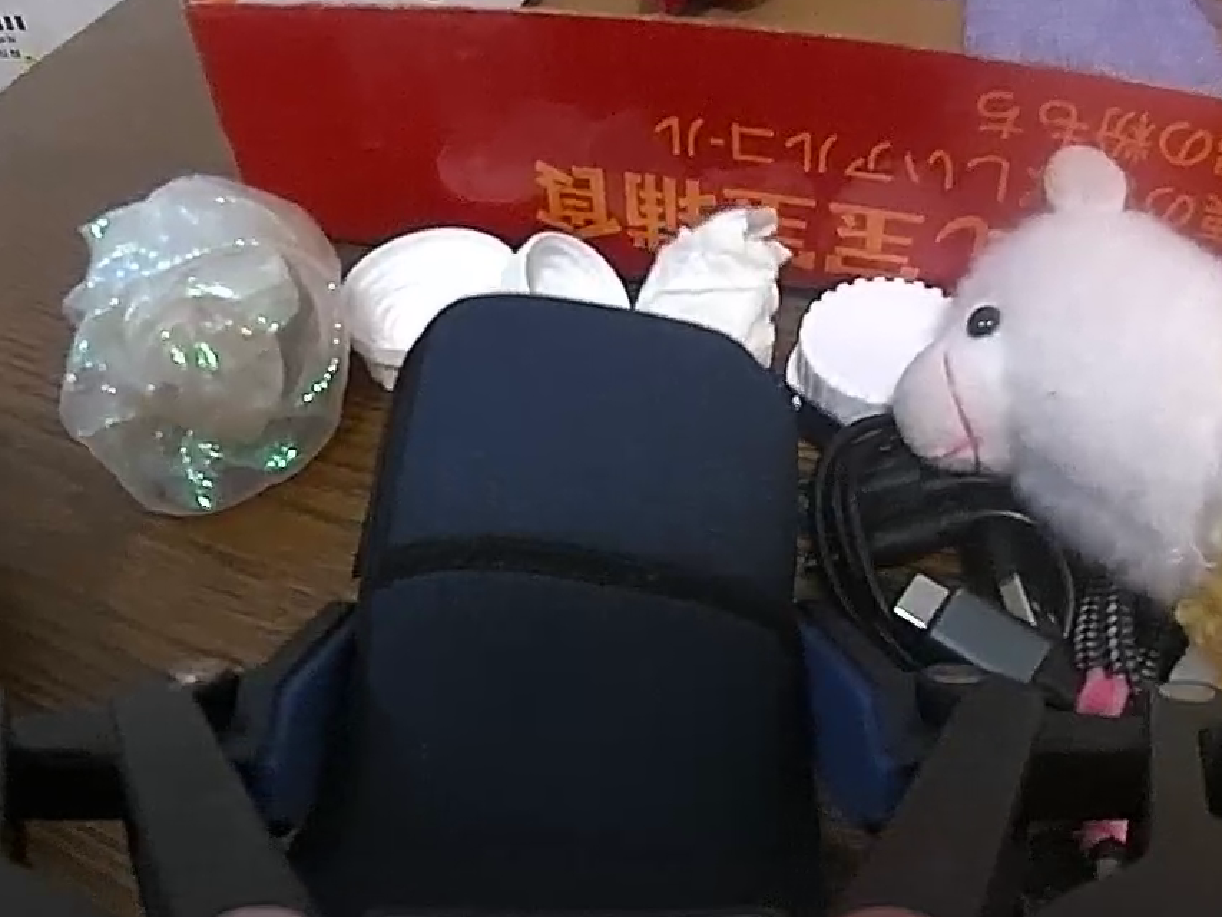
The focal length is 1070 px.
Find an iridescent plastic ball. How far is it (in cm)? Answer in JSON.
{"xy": [204, 353], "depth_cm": 19.2}
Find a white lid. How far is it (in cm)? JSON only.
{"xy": [861, 348], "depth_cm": 20.5}
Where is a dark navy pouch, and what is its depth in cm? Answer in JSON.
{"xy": [576, 568], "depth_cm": 13.2}
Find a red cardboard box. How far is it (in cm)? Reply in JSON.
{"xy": [718, 182], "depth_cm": 21.8}
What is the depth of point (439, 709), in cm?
11.9
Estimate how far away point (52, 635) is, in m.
0.196
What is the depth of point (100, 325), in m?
0.195
